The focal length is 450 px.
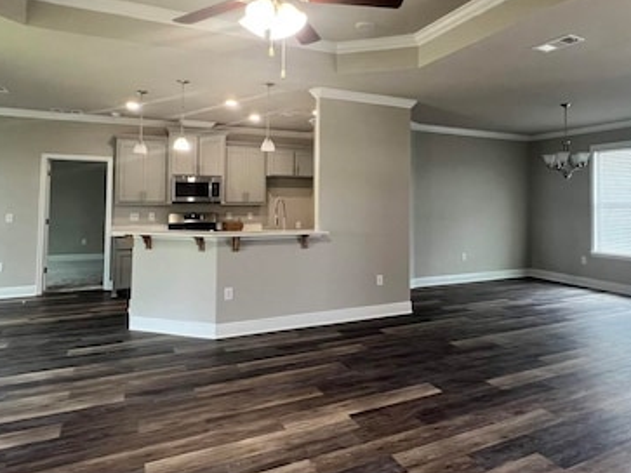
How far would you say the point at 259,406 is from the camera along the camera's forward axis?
3316mm

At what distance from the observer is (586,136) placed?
281 inches

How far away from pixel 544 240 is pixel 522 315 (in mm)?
3171

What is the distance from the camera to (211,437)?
2.93 metres

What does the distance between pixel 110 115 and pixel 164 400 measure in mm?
5152

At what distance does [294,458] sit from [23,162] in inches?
252

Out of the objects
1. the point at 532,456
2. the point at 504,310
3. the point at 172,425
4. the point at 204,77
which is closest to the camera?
the point at 532,456

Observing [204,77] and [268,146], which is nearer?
[204,77]

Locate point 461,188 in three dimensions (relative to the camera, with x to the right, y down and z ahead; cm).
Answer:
(264, -88, 779)

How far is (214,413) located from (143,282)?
250 centimetres

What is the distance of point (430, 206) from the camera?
299 inches

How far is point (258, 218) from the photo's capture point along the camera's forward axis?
26.7 feet

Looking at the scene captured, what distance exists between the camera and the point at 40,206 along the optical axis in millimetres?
7104

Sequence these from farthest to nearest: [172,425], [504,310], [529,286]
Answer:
[529,286] > [504,310] > [172,425]

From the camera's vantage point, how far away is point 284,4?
2138 mm

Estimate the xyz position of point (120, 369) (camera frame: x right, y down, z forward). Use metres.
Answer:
(-1.57, 1.07, 4.10)

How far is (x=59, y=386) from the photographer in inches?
149

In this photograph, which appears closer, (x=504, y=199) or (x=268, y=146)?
(x=268, y=146)

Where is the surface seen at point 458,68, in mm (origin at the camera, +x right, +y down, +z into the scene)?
(1379, -1619, 4069)

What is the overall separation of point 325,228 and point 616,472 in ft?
11.7

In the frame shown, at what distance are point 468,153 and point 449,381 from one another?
17.3 feet

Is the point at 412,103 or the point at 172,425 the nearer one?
the point at 172,425

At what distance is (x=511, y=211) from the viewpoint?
8.20 metres
